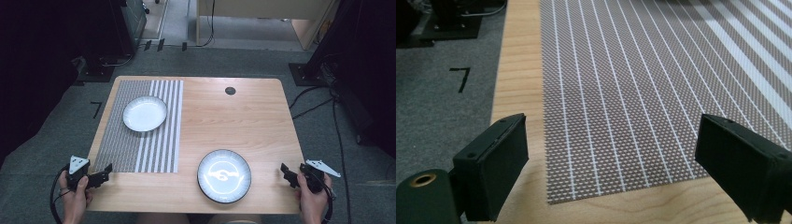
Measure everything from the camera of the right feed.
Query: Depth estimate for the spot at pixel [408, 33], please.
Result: Close to 113.0 centimeters.
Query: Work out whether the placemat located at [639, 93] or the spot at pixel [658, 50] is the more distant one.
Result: The spot at pixel [658, 50] lies farther out.
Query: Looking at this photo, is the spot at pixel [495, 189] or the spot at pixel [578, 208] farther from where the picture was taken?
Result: My answer is the spot at pixel [578, 208].
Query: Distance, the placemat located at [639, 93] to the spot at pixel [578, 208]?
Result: Roughly 8.1 centimeters in a straight line.
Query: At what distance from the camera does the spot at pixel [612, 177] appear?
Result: Roughly 10.8 centimeters from the viewpoint.
